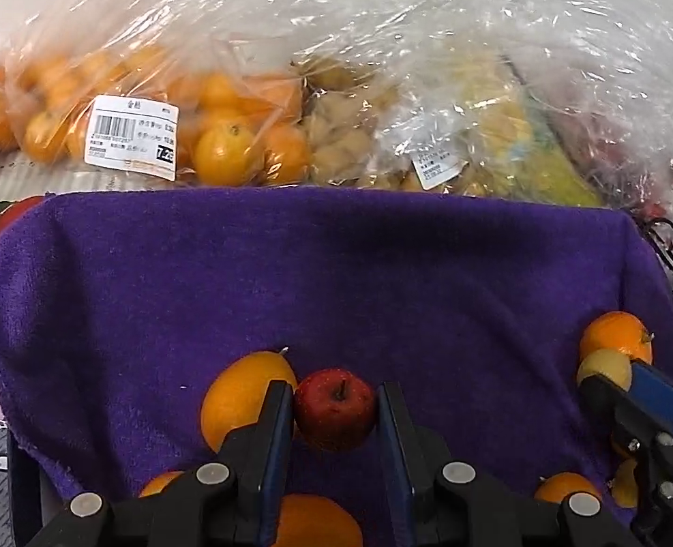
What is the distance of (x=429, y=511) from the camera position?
70mm

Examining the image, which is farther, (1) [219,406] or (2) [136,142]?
(2) [136,142]

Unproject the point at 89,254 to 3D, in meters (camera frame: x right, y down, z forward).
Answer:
(-0.097, -0.008, 0.145)

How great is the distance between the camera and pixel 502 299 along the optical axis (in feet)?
0.67

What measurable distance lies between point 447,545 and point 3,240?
174 millimetres

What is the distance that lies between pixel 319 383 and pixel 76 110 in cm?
18.5

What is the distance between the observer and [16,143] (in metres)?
0.19

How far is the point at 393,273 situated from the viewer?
0.19 m

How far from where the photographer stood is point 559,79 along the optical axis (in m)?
0.21

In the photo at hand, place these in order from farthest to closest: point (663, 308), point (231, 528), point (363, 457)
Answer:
point (663, 308), point (363, 457), point (231, 528)

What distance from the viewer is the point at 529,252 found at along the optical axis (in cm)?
21.3

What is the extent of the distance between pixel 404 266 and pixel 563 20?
0.17 metres

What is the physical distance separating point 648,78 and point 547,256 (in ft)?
0.43

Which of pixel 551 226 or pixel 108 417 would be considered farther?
pixel 551 226

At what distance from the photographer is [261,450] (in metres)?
0.08

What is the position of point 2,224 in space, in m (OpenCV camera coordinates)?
(-0.171, -0.027, 0.164)

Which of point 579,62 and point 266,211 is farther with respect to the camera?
point 579,62

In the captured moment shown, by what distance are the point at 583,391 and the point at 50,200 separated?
0.756ft

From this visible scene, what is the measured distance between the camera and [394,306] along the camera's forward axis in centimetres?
18.8

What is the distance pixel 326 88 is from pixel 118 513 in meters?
0.22

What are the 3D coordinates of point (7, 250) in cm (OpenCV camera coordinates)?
(-12.4, -1.0, 12.3)

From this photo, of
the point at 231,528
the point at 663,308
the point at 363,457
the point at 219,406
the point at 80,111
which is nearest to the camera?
the point at 231,528

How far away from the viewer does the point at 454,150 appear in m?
0.21
